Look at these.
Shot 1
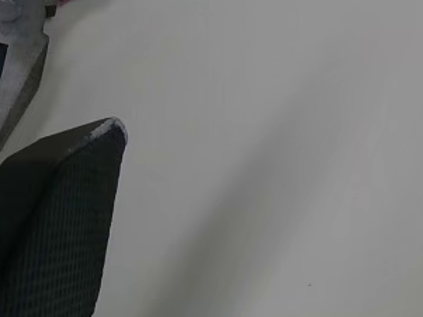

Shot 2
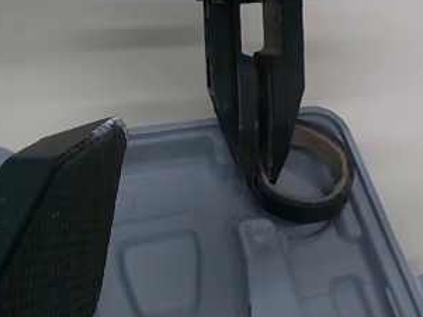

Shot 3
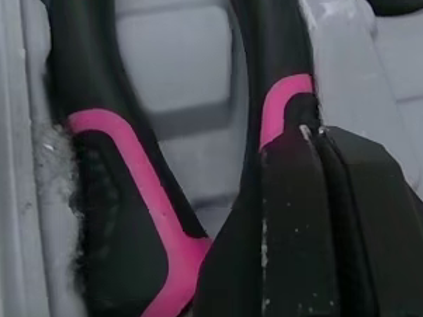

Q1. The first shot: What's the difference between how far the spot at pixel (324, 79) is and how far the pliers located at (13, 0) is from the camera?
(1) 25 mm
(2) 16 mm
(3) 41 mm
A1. 3

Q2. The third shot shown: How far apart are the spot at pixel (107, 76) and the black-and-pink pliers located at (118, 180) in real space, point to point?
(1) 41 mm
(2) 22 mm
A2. 2

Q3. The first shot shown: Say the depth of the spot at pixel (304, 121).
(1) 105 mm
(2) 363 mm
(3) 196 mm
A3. 3

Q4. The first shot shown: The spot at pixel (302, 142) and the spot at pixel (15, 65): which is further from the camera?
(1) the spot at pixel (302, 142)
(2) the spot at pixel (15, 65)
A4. 1

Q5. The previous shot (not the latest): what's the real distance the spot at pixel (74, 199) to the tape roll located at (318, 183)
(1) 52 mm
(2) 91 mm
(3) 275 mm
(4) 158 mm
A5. 4

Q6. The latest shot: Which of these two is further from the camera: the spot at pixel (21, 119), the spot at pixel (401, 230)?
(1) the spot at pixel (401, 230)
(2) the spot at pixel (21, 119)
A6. 2

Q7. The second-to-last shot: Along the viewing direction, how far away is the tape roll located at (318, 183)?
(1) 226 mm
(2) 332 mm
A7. 1

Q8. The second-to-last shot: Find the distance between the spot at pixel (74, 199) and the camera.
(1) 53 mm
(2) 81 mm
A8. 2

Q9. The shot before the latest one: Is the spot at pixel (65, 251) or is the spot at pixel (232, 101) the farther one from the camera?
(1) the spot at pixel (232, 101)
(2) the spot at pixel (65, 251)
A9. 1

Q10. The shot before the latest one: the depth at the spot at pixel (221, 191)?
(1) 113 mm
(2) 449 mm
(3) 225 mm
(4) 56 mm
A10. 3

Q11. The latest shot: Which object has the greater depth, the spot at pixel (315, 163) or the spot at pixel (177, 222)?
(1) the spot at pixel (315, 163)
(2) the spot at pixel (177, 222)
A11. 2

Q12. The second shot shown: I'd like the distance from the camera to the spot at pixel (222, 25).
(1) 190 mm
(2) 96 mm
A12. 1

